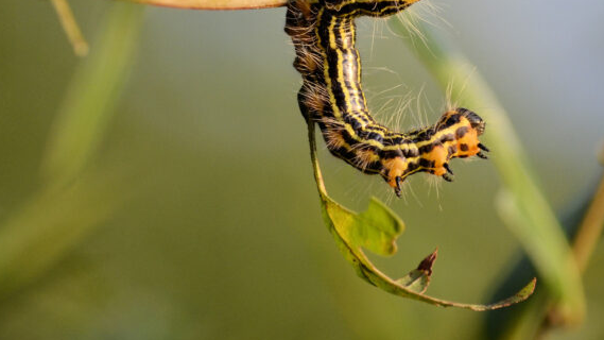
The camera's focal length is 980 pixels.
(1) Need the camera-distance difference: the surface at x=312, y=55 minus the curled leaf at x=385, y=239. Answer in inches. Format: JSON
Solution: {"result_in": 1.3}
(2) How far apart are the curled leaf at x=385, y=239 and the surface at x=312, y=55 in real space, point to point, in inches? Format: JSON
Solution: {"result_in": 1.5}
